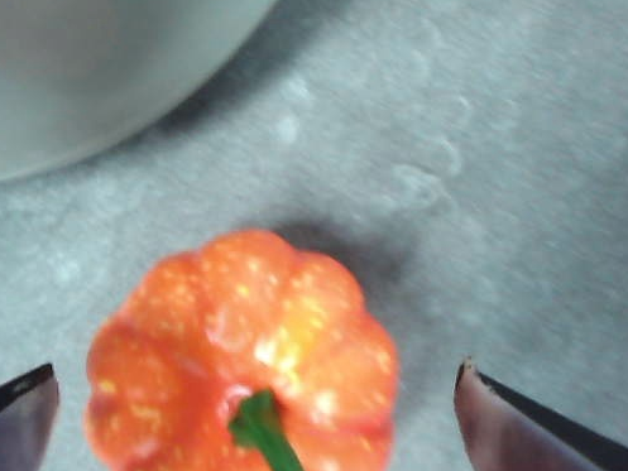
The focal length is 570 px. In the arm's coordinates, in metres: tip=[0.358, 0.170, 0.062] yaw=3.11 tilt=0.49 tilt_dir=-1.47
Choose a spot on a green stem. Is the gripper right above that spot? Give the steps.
Green stem: pixel (255, 428)
Where the gripper would land: (258, 379)
Error right in the image ≈ -0.001 m
Error up in the image ≈ -0.010 m
Image right, in the arm's axes = (cos(yaw), sin(yaw)) = (cos(3.11), sin(3.11)) = (-1.000, 0.032)
Image up, in the arm's axes = (-sin(yaw), cos(yaw)) = (-0.032, -1.000)
Move = error right × image right + error up × image up = -0.001 × (-1.000, 0.032) + (-0.010) × (-0.032, -1.000) = (0.001, 0.010) m
New position = tip + move = (0.358, 0.170) + (0.001, 0.010) = (0.359, 0.180) m
Distance to move = √(0.001² + 0.010²) = 0.010 m
Lined up (within 0.02 m)? 0.010 < 0.02, so yes
